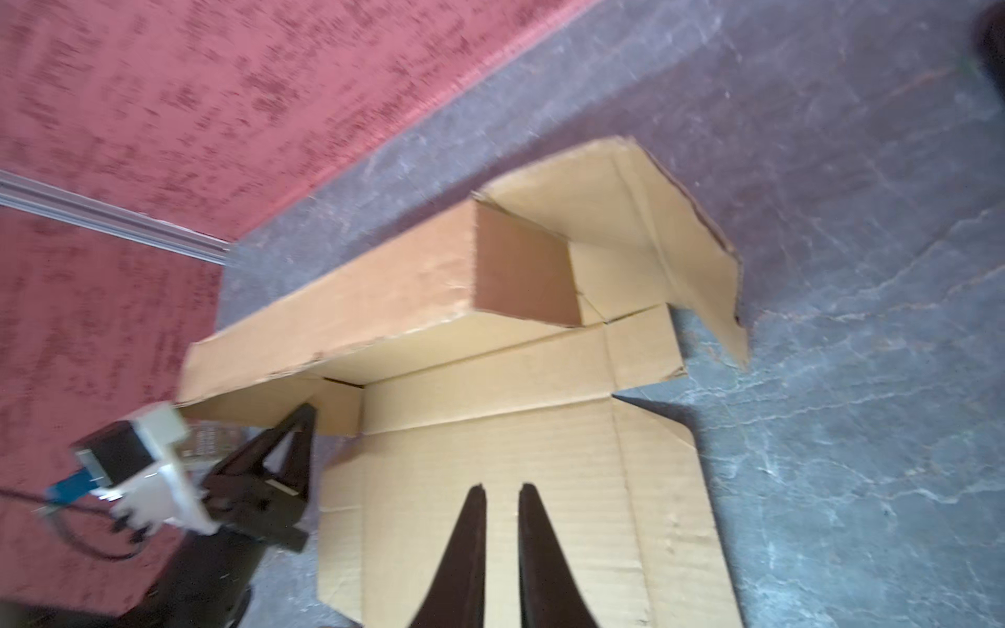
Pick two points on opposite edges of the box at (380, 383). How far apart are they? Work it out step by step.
Real size ~ 33.0 cm
Endpoints: (181, 383), (649, 383)
Apparent size = 649 - 181 = 468 px
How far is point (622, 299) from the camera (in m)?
0.232
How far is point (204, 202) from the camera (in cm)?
60.4
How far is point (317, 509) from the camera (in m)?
0.393
